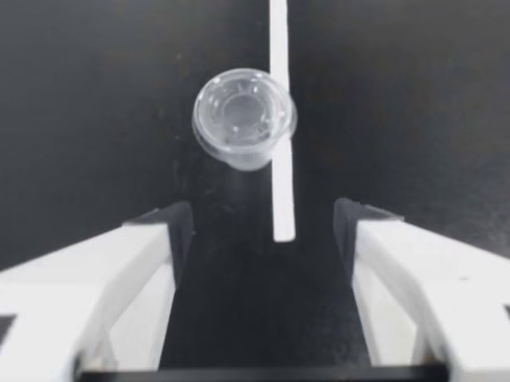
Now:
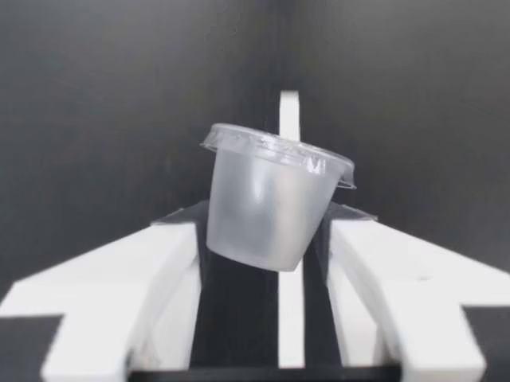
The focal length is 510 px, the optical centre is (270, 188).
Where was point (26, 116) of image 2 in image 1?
[60, 13]
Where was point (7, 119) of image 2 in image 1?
[44, 17]
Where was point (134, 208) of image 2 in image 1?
[155, 84]
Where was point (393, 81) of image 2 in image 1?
out of view
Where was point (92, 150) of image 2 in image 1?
[117, 39]
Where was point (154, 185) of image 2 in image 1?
[171, 64]
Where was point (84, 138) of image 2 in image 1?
[109, 29]
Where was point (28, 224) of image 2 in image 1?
[72, 101]
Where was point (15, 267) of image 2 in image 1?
[67, 133]
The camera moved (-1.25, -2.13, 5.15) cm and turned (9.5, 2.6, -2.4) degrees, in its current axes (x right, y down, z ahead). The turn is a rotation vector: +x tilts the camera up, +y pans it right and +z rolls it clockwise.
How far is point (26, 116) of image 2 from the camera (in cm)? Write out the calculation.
In image 1: (60, 13)
Lens distortion: small
With the camera's turn undone = (60, 13) rotated by (-9.5, -2.6, 2.4) degrees = (48, 92)
Shift in y = 92 - 116 = -24 px
Pixels from centre = 92 - 188 = -96 px
Depth = (focal length · move down - pixels from centre · move ahead) / shift = (510 · (-2.13) - (-96) · 5.15) / (-24) = (-1086.3 - (-494.4)) / (-24) = -591.9 / (-24) = 24.7 cm
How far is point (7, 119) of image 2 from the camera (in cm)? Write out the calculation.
In image 1: (44, 17)
Lens distortion: small
With the camera's turn undone = (44, 17) rotated by (-9.5, -2.6, 2.4) degrees = (31, 95)
Shift in x = 31 - 7 = 24 px
Pixels from centre = 31 - 270 = -239 px
Depth = (focal length · move right - pixels from centre · move ahead) / shift = (510 · (-1.25) - (-239) · 5.15) / 24 = (-637.5 - (-1230.85)) / 24 = 593.35 / 24 = 24.7 cm
